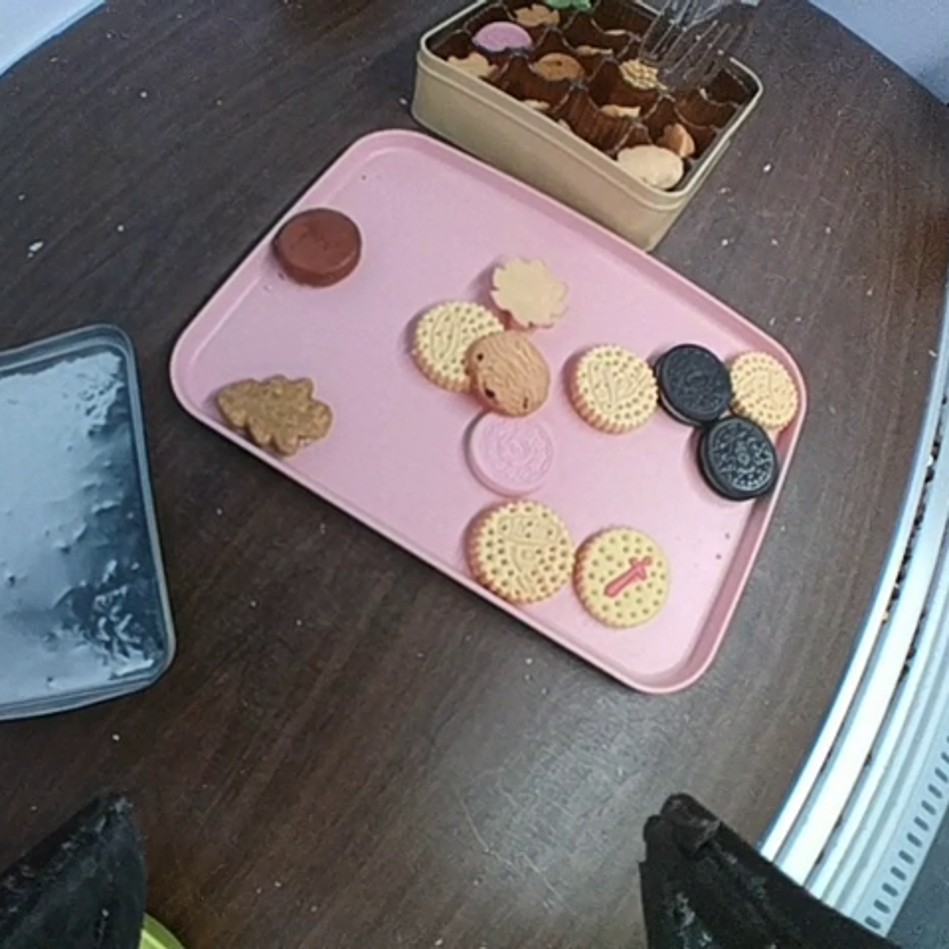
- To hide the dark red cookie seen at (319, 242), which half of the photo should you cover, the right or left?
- Left
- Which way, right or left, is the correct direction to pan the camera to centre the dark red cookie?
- Left
